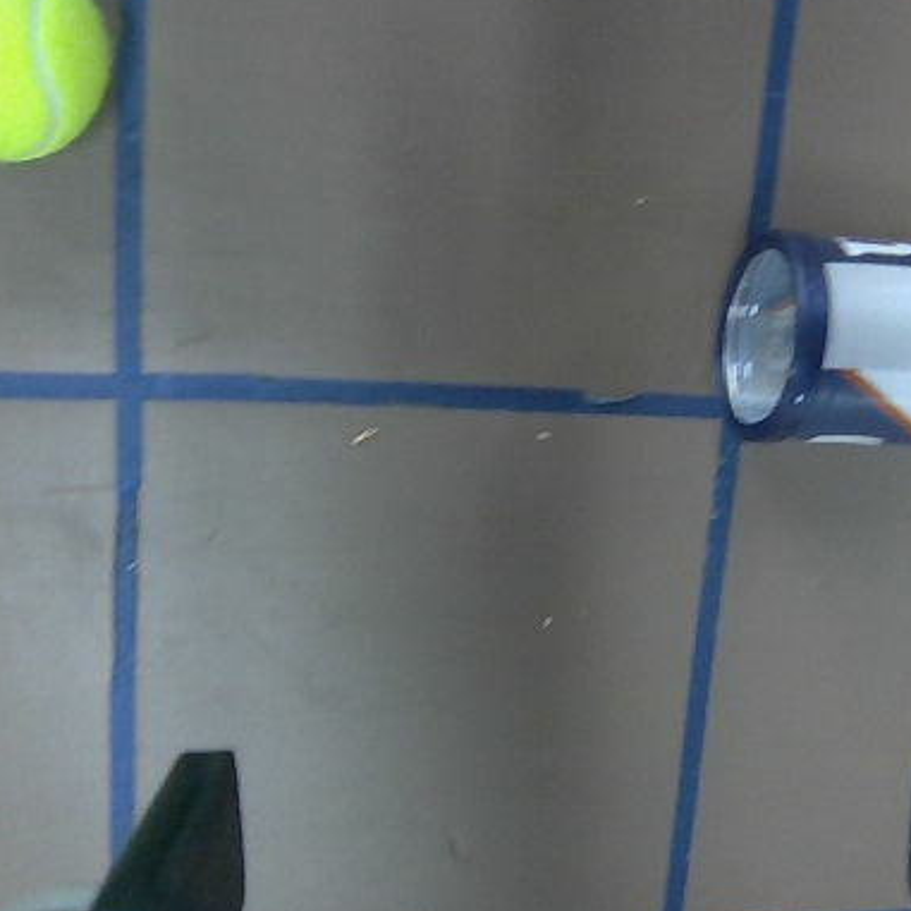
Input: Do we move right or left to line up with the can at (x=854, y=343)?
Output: Right.
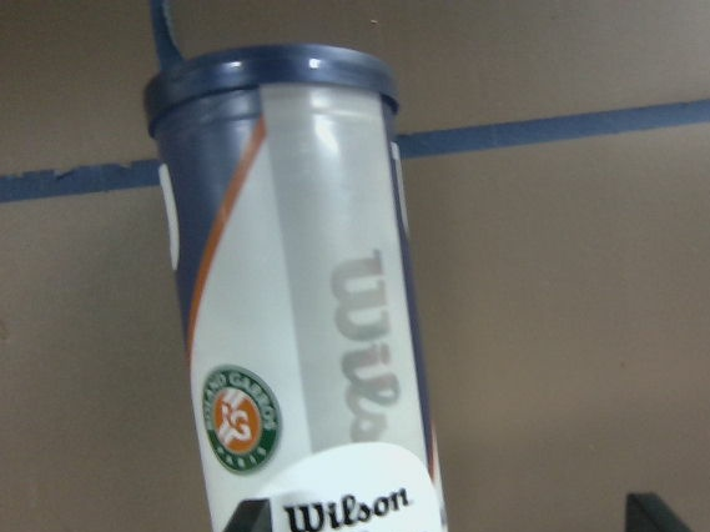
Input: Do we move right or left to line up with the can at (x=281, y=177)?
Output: Left.
